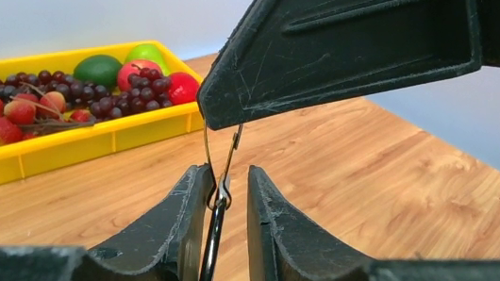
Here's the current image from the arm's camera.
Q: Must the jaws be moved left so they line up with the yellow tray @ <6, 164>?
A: Yep
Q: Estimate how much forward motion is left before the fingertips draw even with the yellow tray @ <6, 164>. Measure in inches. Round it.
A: The yellow tray @ <6, 164> is 8 in ahead.
